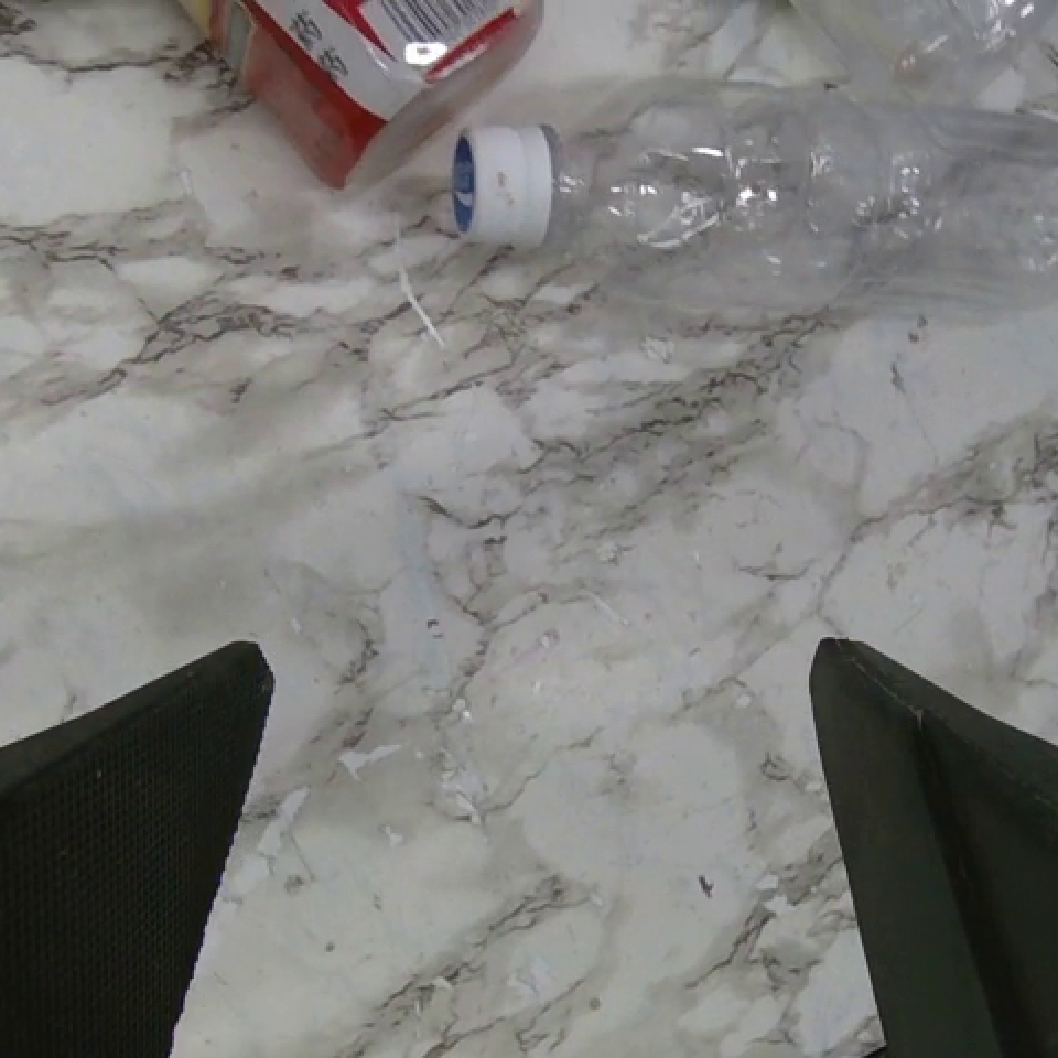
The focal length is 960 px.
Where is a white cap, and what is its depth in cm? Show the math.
Pixel: (508, 159)
Opposite edges: (503, 126), (503, 243)
Span in pixels = 243 - 126 = 117 px
Real span ≈ 2.9 cm
Distance = focal length × real span / span in pixels = 960 × 2.9 / 117 = 23.8 cm
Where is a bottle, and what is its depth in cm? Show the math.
Pixel: (759, 203)
Opposite edges: (774, 317), (789, 88)
Span in pixels = √((789 - 774)² + (317 - 88)²) = 229 px
Real span ≈ 7.7 cm
Distance = focal length × real span / span in pixels = 960 × 7.7 / 229 = 32.3 cm
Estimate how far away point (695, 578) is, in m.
0.323
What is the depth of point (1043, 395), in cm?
38.3
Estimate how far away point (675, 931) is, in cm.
32.6
